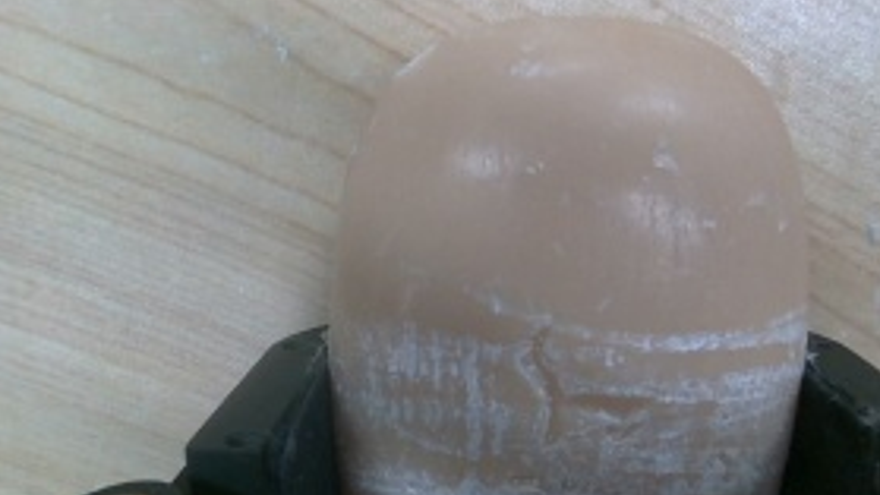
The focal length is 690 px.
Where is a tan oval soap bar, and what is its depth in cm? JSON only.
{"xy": [566, 335], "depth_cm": 6.8}
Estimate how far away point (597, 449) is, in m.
0.071
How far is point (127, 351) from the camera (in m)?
0.103
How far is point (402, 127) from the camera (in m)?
0.070
